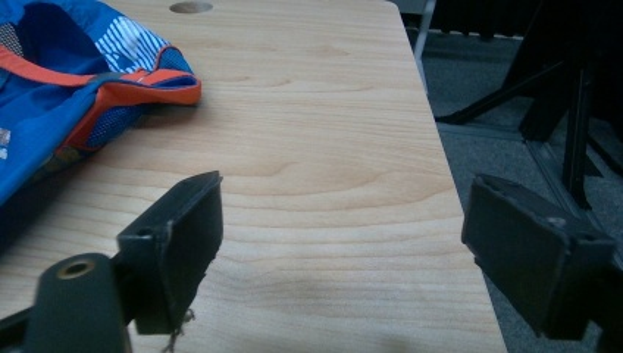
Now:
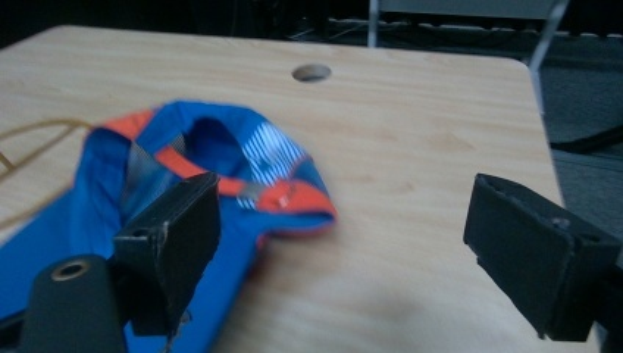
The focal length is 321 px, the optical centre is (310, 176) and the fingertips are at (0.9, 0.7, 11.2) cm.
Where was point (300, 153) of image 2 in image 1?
[164, 43]
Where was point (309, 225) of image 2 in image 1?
[166, 89]
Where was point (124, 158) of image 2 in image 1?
out of view
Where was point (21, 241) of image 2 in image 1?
out of view
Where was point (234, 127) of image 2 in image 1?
[84, 21]
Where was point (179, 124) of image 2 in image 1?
[6, 14]
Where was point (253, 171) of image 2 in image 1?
[110, 67]
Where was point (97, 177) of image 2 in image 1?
out of view
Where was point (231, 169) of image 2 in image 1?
[84, 71]
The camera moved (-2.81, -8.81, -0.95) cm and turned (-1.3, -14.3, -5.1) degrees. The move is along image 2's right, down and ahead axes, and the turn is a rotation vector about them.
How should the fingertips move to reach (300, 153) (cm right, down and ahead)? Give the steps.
Match in image 1: (164, 43)
Lens distortion: small
Without the rotation = (164, 43) rotated by (1.3, 14.3, 5.1) degrees = (263, 36)
Disparity in y = 36 - 153 = -117 px
Pixels from centre = 36 - 176 = -140 px
Depth = (focal length * move down - pixels from centre * move ahead) / disparity = (321 * (-8.81) - (-140) * (-0.95)) / (-117) = (-2828.01 - 133) / (-117) = -2961.01 / (-117) = 25.3 cm
Right of the camera = (x - centre x) * depth / focal length = (300 - 310) * 25.3 / 321 = -0.8 cm
Down from the camera = (y - centre y) * depth / focal length = (153 - 176) * 25.3 / 321 = -1.8 cm
From the fingertips = (right, down, depth) - fingertips = (-0.8, -1.8, 25.3) - (0.9, 0.7, 11.2) = (-1.7, -2.5, 14.1) cm
Is that point where the fingertips would close? no
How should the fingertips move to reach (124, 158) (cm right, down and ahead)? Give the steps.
Match in image 1: out of view, so can't triangulate
Depth ~ 26.0 cm
Right of the camera ~ -15.3 cm
Down from the camera ~ -1.5 cm
From the fingertips = (right, down, depth) - fingertips = (-15.3, -1.5, 26.0) - (0.9, 0.7, 11.2) = (-16.2, -2.2, 14.8) cm
Is that point where the fingertips would close? no
